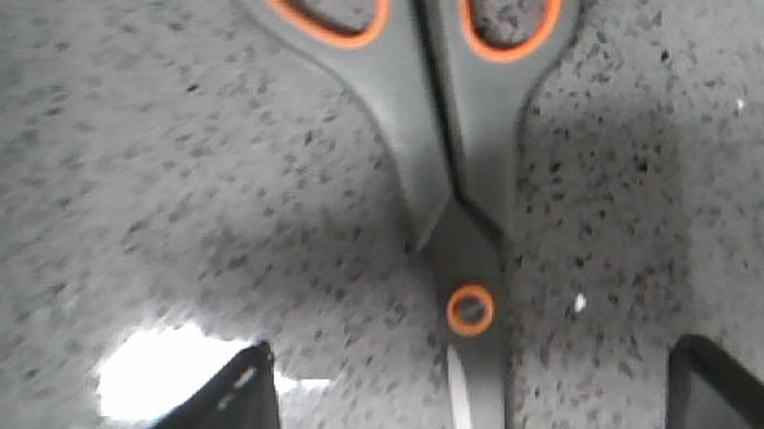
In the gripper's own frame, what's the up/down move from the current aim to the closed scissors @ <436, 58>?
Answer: According to the wrist camera, the closed scissors @ <436, 58> sit relative to the claw's center line at 3.6 cm up.
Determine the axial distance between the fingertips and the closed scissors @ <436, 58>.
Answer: Along the gripper's pointing direction, the closed scissors @ <436, 58> lie ahead of the fingertips by 7.6 cm.
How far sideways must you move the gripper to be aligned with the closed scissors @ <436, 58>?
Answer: Centering the tool tip on the closed scissors @ <436, 58> calls for a sideways translation of 0.8 cm to the left.
